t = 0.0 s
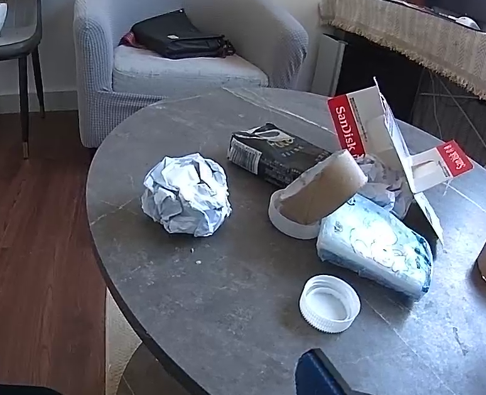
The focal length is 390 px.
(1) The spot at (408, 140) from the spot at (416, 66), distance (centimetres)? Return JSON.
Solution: {"result_cm": 145.4}
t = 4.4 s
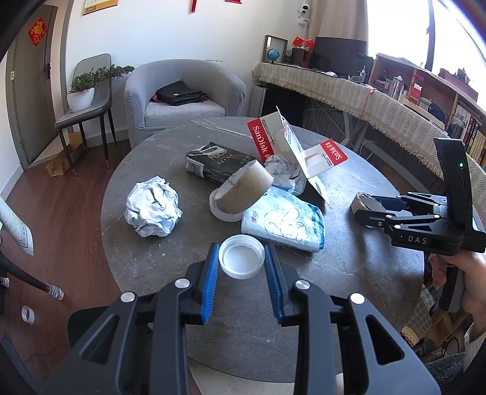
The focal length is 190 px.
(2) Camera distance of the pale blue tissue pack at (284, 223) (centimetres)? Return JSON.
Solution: {"result_cm": 15.5}
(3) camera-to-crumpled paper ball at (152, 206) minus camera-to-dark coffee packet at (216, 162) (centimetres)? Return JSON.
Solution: {"result_cm": -7.6}
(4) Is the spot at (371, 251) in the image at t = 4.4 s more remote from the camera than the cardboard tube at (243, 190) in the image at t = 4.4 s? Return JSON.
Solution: {"result": true}
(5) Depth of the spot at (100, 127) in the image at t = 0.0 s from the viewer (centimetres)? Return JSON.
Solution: {"result_cm": 111.1}
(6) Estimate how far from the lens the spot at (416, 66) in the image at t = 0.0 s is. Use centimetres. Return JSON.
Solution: {"result_cm": 164.0}
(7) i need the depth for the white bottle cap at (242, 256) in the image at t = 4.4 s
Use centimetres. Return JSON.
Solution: {"result_cm": 11.7}
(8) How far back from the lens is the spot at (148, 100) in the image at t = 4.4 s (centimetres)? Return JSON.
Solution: {"result_cm": 105.2}
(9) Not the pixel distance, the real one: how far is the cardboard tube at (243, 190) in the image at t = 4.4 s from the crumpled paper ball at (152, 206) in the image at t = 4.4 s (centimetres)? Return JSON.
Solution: {"result_cm": 7.1}
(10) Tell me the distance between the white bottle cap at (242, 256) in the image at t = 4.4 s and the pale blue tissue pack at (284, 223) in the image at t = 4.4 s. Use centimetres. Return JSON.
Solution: {"result_cm": 5.5}
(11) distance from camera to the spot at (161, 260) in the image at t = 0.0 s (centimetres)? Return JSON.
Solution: {"result_cm": 20.1}
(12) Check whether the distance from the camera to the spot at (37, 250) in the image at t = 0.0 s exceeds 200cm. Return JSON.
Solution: {"result": false}
